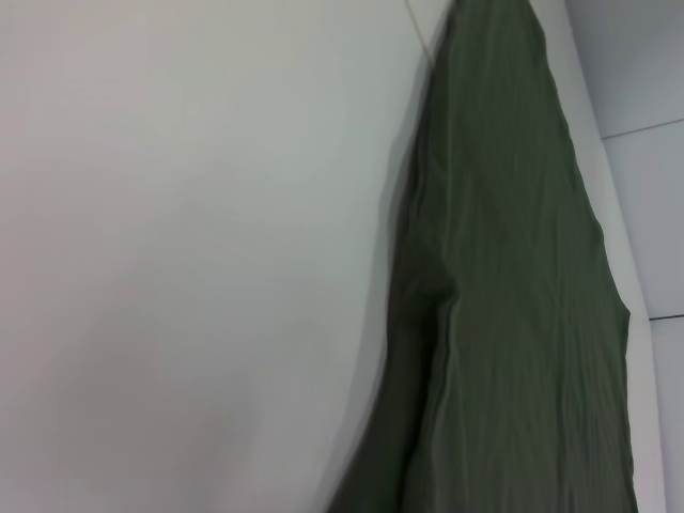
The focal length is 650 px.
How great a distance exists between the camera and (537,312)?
1.399 feet

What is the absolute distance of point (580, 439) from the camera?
18.90 inches

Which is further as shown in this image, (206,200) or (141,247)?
(206,200)

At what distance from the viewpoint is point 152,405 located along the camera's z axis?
0.430 feet

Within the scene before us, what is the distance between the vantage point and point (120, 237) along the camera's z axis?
13.1 centimetres

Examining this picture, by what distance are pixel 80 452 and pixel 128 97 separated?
7.3 centimetres

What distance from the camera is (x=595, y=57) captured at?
0.884 metres

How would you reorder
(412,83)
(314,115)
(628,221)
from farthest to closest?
(628,221), (412,83), (314,115)

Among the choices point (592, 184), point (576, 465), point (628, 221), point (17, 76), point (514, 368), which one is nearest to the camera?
point (17, 76)

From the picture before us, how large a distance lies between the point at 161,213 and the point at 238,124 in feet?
0.139

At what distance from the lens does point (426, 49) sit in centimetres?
32.7

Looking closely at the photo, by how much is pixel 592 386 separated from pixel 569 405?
0.320 feet

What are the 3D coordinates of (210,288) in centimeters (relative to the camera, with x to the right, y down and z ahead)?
(-2.9, 0.6, 15.2)

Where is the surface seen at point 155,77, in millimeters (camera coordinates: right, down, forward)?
(-40, -42, 148)

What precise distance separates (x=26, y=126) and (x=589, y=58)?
2.963ft

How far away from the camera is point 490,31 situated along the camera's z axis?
42.8cm

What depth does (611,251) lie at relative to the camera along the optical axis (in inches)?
32.99

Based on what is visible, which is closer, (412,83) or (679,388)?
(412,83)

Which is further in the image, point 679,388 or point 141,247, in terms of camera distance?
point 679,388

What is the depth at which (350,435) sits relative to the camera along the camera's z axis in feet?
0.653

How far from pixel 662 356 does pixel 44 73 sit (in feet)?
3.794

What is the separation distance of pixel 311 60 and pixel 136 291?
11.7 centimetres

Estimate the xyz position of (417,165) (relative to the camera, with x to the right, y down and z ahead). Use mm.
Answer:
(36, -42, 287)
